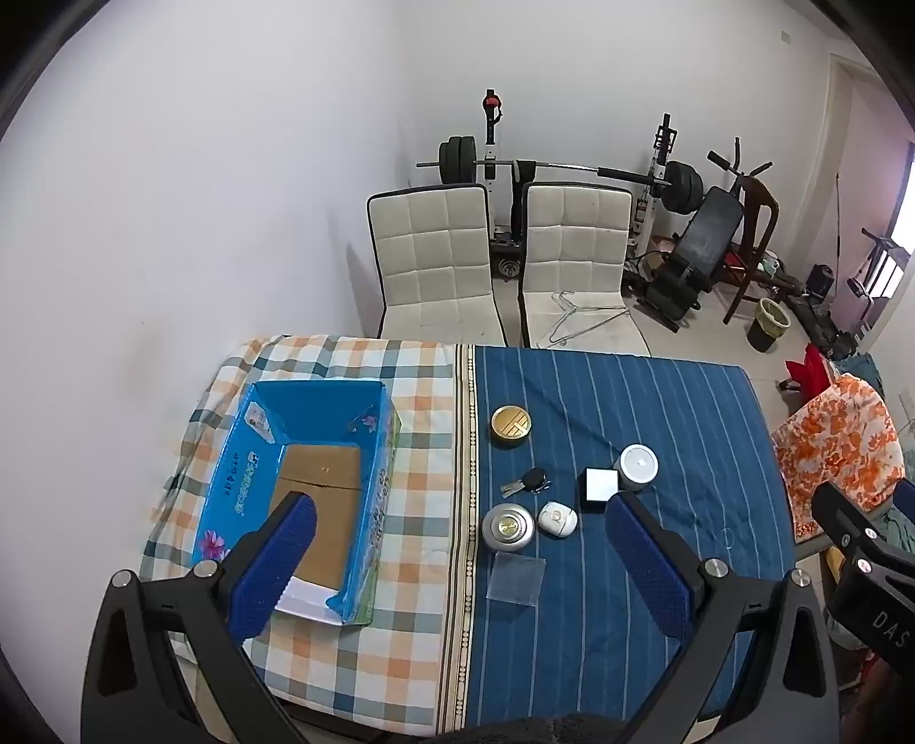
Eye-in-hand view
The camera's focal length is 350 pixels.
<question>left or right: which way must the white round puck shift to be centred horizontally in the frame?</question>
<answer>left</answer>
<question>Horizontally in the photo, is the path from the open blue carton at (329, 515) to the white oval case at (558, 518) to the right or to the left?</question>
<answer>right</answer>
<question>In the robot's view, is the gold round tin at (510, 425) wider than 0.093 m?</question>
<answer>no</answer>
